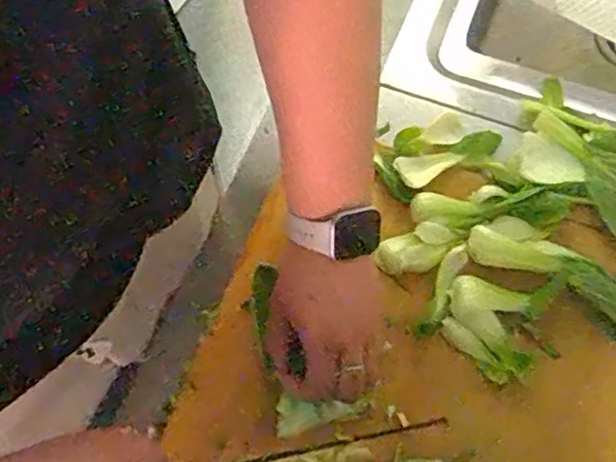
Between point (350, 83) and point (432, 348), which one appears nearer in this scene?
point (350, 83)

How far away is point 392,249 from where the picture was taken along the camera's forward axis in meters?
0.578

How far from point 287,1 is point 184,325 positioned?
31.3cm

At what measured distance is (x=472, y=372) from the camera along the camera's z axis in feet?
1.801

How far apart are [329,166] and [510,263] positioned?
189 mm

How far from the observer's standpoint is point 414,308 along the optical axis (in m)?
0.566

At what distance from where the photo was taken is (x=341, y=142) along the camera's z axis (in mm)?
487

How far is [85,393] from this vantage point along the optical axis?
0.538m

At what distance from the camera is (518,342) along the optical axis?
54.6 cm

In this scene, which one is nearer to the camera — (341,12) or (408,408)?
(341,12)

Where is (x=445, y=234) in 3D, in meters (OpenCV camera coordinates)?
(0.121, 0.003, 0.570)

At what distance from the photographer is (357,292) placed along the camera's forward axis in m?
0.564

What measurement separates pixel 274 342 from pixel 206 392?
0.080 metres

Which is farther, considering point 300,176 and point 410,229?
point 410,229

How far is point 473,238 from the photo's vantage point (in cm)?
56.5

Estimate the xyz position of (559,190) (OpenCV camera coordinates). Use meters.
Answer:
(0.231, -0.037, 0.581)

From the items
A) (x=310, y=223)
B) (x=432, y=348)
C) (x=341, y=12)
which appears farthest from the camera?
(x=432, y=348)

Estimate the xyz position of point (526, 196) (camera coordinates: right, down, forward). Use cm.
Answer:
(19.3, -3.0, 56.2)

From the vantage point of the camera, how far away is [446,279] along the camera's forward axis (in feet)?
1.846

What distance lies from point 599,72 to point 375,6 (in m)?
0.606

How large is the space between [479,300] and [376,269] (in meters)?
0.093

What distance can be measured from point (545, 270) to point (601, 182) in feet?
0.323

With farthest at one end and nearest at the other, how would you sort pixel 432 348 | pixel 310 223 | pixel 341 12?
pixel 432 348
pixel 310 223
pixel 341 12
